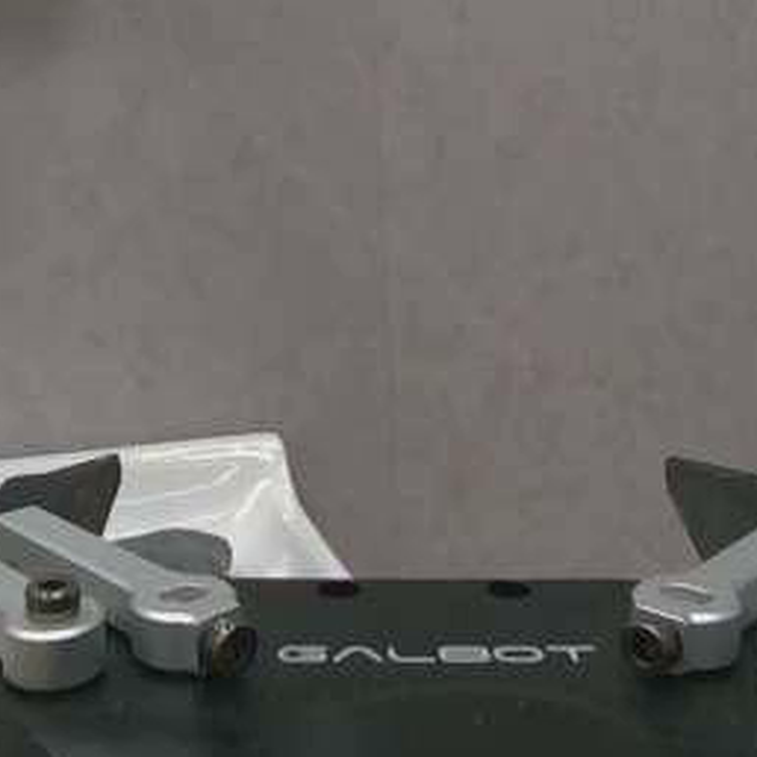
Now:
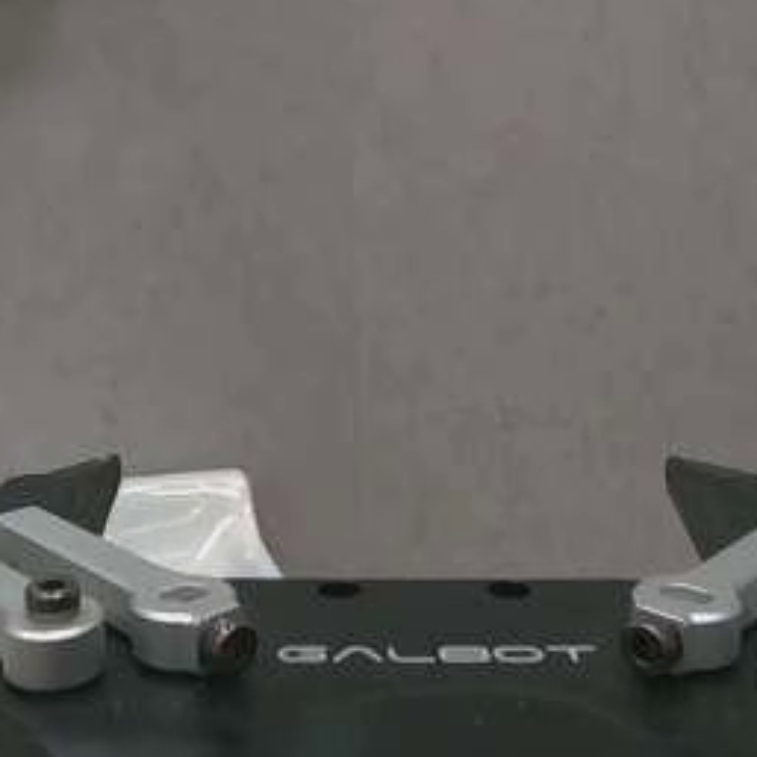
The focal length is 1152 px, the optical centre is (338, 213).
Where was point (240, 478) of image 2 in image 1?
[273, 441]
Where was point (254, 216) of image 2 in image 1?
[283, 178]
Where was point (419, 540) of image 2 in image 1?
[455, 501]
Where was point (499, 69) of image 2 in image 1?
[526, 25]
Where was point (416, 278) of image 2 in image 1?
[447, 238]
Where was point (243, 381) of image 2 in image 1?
[275, 344]
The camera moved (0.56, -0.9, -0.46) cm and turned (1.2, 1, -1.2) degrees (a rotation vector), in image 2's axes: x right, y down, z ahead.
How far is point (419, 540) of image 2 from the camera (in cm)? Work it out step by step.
Match in image 1: (455, 501)
Lens distortion: small
Without the rotation = (455, 501) rotated by (-1.2, -1, 1.2) degrees = (429, 528)
Shift in y = 528 - 540 = -12 px
Pixels from centre = 528 - 213 = 315 px
Depth = (focal length · move down - pixels from centre · move ahead) / shift = (1152 · (-0.9) - 315 · (-0.46)) / (-12) = (-1036.8 - (-144.9)) / (-12) = -891.9 / (-12) = 74.3 cm
